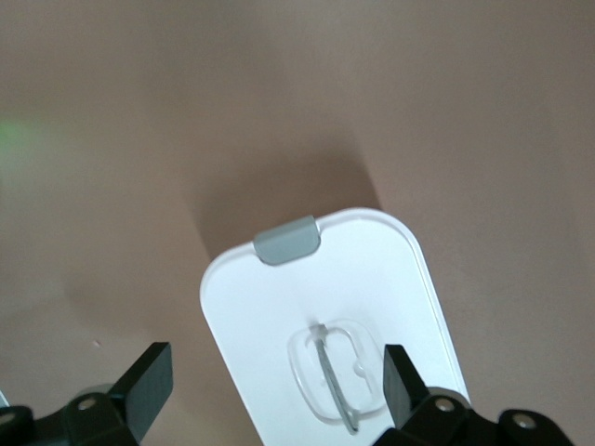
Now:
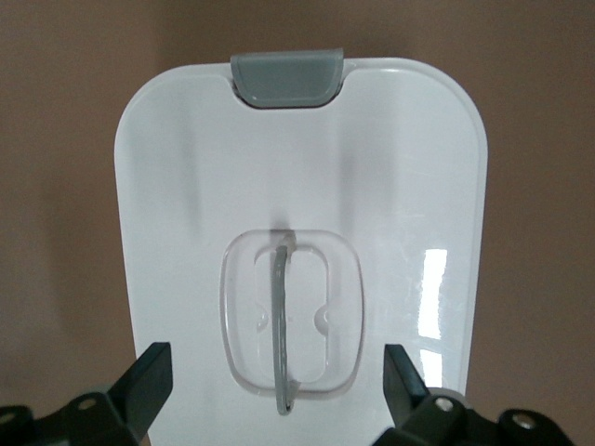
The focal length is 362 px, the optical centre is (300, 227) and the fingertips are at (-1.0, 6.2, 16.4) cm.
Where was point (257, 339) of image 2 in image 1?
[324, 391]
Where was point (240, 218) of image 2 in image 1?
[289, 326]
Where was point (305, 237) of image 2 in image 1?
[330, 325]
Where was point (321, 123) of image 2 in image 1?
[316, 262]
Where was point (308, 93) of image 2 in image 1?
[303, 250]
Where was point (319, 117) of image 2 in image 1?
[314, 259]
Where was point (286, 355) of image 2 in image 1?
[342, 395]
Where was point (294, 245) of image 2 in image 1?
[325, 331]
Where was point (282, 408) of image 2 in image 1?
[350, 429]
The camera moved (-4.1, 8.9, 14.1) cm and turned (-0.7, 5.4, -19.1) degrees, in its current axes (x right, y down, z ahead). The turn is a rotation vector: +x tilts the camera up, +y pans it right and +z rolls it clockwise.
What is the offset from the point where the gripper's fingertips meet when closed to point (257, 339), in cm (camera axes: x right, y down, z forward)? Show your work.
In image 1: (324, 391)
Lens distortion: small
With the camera's turn undone = (324, 391) rotated by (0.7, -5.4, 19.1) degrees = (236, 380)
Shift in y = 380 − 339 = 41 px
Pixels from centre = 380 − 227 = 153 px
Depth = (focal length × move down − pixels from centre × move ahead) ÷ shift = (362 × 8.9 − 153 × 14.1) ÷ 41 = (3221.8 − 2157.3) ÷ 41 = 1064.5 ÷ 41 = 26.0 cm
Right of the camera = (x − centre x) × depth ÷ focal length = (257 − 300) × 26.0 ÷ 362 = -3.1 cm
Down from the camera = (y − centre y) × depth ÷ focal length = (339 − 227) × 26.0 ÷ 362 = 8.0 cm
From the fingertips = (right, down, depth) − fingertips = (-3.1, 8.0, 26.0) − (-1.0, 6.2, 16.4) = (-2.1, 1.8, 9.6) cm
Would the fingertips close on that exact spot? no
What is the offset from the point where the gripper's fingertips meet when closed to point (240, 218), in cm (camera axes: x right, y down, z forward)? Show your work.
In image 1: (289, 326)
Lens distortion: small
With the camera's turn undone = (289, 326) rotated by (0.7, -5.4, 19.1) degrees = (224, 308)
Shift in y = 308 − 218 = 90 px
Pixels from centre = 308 − 227 = 81 px
Depth = (focal length × move down − pixels from centre × move ahead) ÷ shift = (362 × 8.9 − 81 × 14.1) ÷ 90 = (3221.8 − 1142.1) ÷ 90 = 2079.7 ÷ 90 = 23.1 cm
Right of the camera = (x − centre x) × depth ÷ focal length = (240 − 300) × 23.1 ÷ 362 = -3.8 cm
Down from the camera = (y − centre y) × depth ÷ focal length = (218 − 227) × 23.1 ÷ 362 = -0.6 cm
From the fingertips = (right, down, depth) − fingertips = (-3.8, -0.6, 23.1) − (-1.0, 6.2, 16.4) = (-2.8, -6.8, 6.7) cm
Would the fingertips close on that exact spot? no
